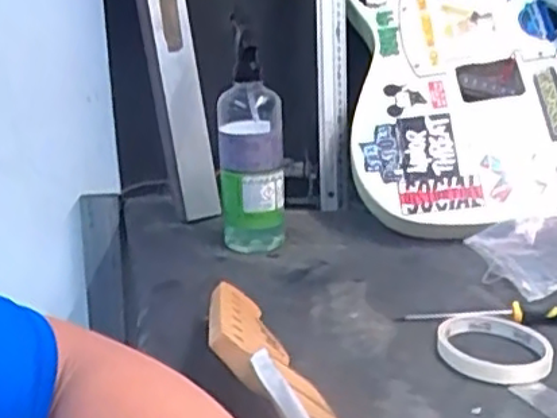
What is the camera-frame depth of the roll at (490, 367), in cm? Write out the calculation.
Edge pixels: (436, 341), (553, 359)
Real size across the line of sight ≈ 8.9 cm
Apparent size = √((553 - 436)² + (359 - 341)²) = 118 px
Focal length ≈ 770 px
Depth = focal length × real size / apparent size = 770 × 8.9 / 118 = 58.1 cm
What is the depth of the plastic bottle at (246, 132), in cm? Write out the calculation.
Edge pixels: (235, 14), (243, 253)
Real size across the line of sight ≈ 24.8 cm
Apparent size = √((243 - 235)² + (253 - 14)²) = 239 px
Depth = focal length × real size / apparent size = 770 × 24.8 / 239 = 79.9 cm
